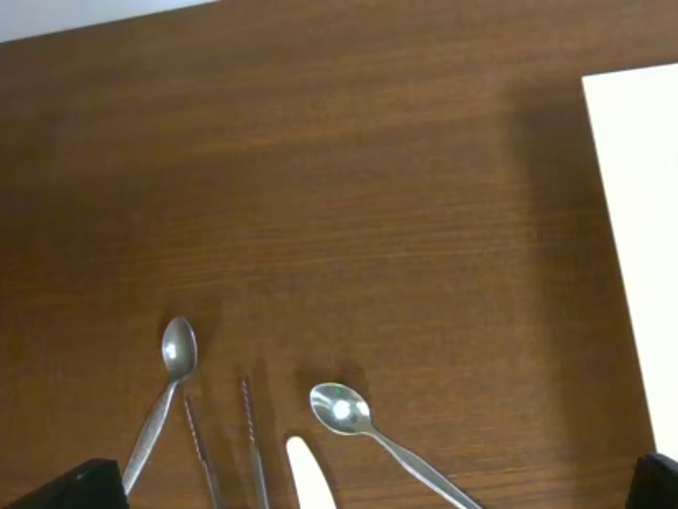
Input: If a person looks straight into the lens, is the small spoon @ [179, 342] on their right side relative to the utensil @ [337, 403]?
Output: Yes
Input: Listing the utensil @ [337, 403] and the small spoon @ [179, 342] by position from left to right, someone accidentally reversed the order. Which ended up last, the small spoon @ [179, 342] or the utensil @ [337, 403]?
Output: The small spoon
